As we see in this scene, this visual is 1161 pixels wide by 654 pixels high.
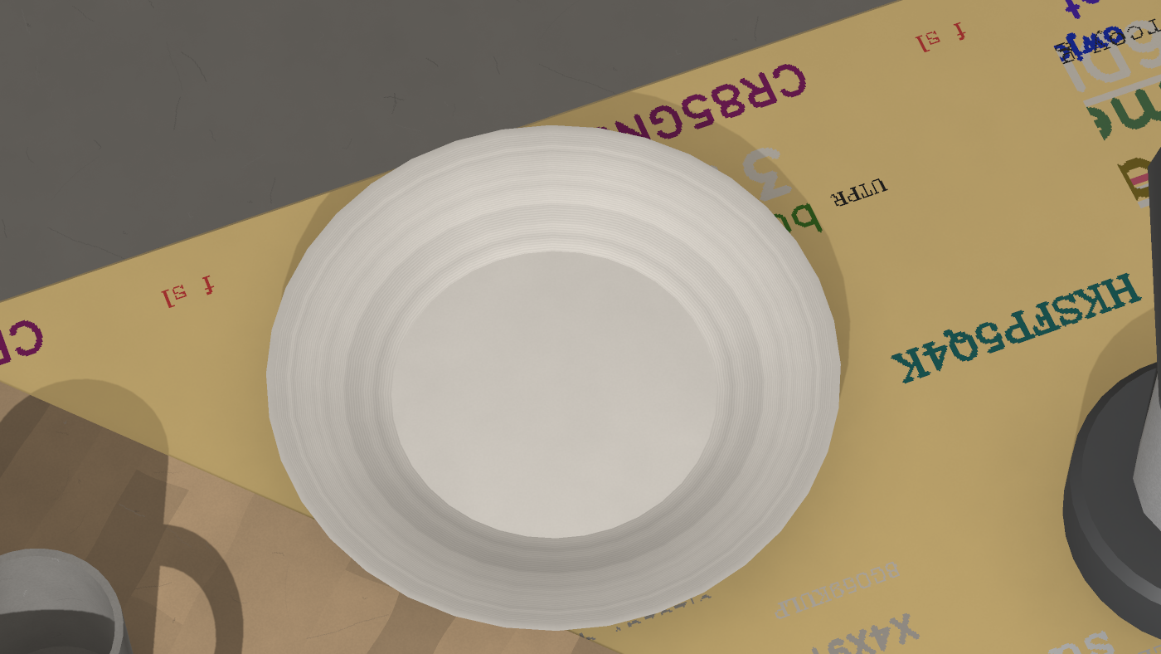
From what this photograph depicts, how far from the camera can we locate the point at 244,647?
1.45 metres

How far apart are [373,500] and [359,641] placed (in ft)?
0.18

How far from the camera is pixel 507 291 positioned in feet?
5.00

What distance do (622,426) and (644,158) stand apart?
0.11 meters

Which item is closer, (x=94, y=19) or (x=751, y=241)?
(x=751, y=241)

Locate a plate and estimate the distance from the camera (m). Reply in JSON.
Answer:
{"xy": [553, 378], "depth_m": 1.504}

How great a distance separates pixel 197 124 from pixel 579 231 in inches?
42.15

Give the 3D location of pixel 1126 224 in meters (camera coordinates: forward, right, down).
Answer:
(1.540, 0.216, -0.041)

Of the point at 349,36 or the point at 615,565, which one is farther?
the point at 349,36

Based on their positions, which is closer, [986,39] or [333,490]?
[333,490]

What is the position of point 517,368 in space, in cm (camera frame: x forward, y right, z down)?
(150.6, -2.5, 1.6)

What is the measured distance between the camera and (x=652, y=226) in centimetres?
153.0

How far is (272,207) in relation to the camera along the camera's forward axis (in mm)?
2538

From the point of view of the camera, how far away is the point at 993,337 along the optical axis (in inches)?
59.68

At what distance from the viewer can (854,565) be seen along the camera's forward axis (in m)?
1.47

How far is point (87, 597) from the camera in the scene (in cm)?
140.2

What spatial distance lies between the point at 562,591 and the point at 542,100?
3.791ft

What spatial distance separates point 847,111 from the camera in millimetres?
1567
